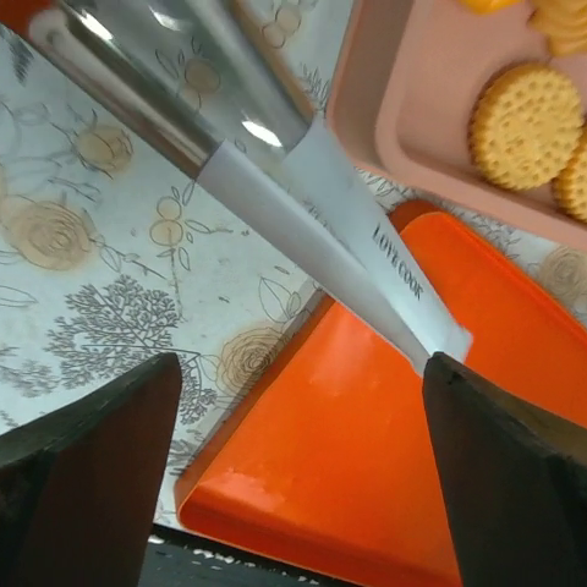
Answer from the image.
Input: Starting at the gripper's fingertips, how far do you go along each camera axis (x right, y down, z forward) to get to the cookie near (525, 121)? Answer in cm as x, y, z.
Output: (8.7, -8.7, 5.3)
